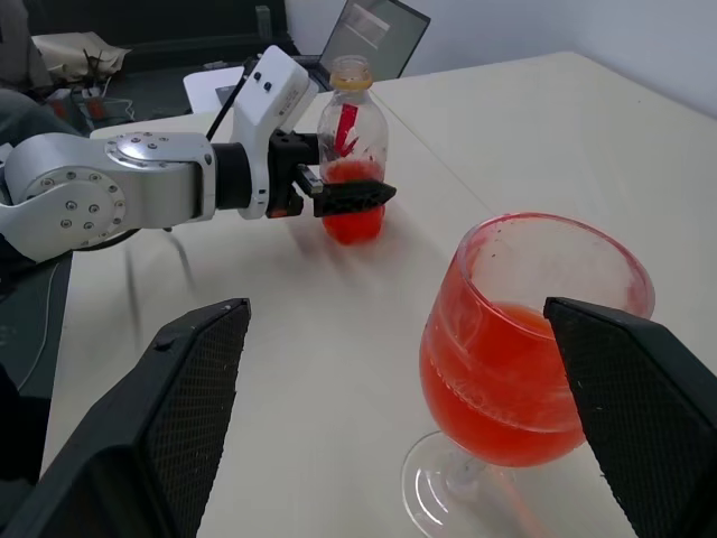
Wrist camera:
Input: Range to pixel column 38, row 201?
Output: I'd estimate 26.0 cm.
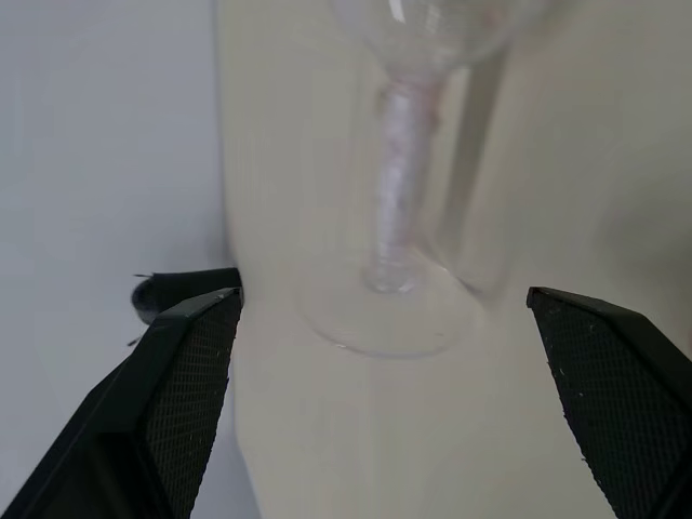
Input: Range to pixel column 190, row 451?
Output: I'd estimate 7.0 cm.
